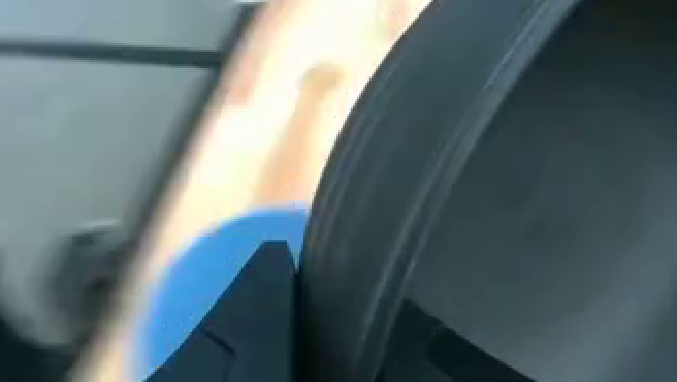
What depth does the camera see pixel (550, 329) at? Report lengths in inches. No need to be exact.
Approximately 6 inches.
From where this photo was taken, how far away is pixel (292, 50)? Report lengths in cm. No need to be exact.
Close to 55 centimetres.
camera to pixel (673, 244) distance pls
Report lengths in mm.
About 151 millimetres.
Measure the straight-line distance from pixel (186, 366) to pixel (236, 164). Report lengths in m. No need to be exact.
Roughly 0.43 metres in a straight line.
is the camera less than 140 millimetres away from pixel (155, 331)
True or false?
False
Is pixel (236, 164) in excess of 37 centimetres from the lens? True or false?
True
